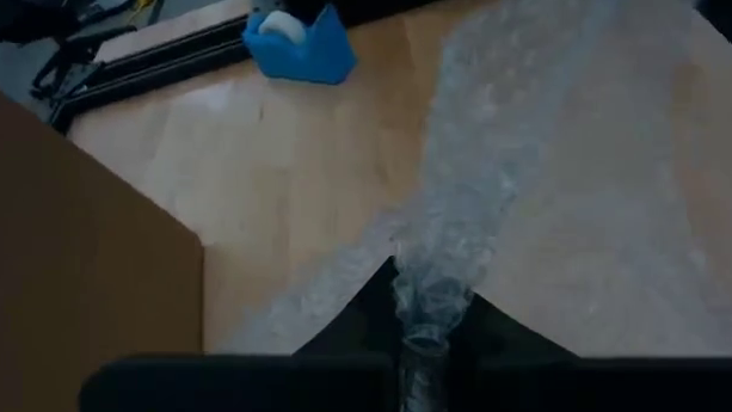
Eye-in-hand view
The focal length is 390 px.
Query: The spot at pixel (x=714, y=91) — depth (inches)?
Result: Approximately 11.3 inches
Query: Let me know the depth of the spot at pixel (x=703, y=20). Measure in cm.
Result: Approximately 32.5 centimeters
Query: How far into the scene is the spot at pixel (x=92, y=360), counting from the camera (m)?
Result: Approximately 0.191 meters
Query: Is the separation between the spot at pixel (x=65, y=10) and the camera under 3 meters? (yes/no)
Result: Yes
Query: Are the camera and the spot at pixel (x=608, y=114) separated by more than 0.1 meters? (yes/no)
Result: Yes
